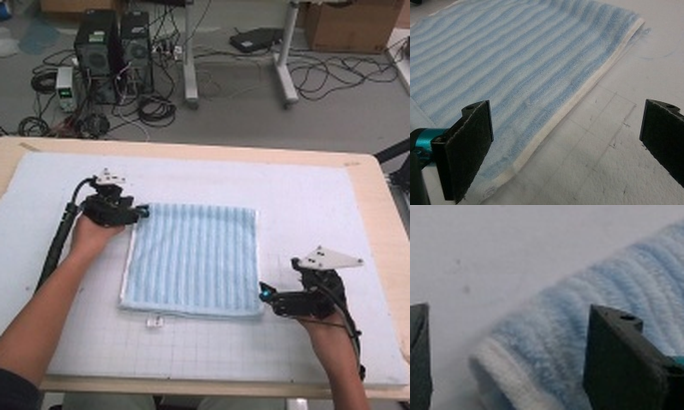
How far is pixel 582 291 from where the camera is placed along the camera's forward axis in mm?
123

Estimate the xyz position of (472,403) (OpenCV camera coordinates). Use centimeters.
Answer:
(-2.1, 2.7, 11.0)

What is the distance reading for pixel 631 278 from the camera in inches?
5.22

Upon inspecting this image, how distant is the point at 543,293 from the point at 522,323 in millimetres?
31

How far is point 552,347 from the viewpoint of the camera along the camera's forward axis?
0.102 meters

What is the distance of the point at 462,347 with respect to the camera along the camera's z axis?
0.395 ft

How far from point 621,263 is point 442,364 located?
66mm

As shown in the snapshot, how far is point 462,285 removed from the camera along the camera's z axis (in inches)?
5.27

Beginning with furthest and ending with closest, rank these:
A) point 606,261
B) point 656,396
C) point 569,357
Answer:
1. point 606,261
2. point 569,357
3. point 656,396

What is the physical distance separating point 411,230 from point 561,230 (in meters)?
0.058

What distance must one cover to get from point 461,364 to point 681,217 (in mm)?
117

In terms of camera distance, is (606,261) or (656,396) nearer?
(656,396)

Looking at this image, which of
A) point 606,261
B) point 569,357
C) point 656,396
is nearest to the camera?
point 656,396

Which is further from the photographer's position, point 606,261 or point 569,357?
point 606,261

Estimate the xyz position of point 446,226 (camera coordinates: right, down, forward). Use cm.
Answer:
(-3.8, -3.0, 14.8)

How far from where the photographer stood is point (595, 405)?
95 millimetres

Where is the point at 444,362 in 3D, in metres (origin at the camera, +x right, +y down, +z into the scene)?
(-0.030, 0.016, 0.116)

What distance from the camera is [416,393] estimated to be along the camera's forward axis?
76mm

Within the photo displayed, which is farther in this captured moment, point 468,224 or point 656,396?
point 468,224

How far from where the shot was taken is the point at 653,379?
0.076 meters

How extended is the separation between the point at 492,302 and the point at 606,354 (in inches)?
2.06

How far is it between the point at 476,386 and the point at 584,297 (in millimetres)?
40

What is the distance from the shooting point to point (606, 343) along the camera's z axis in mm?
93
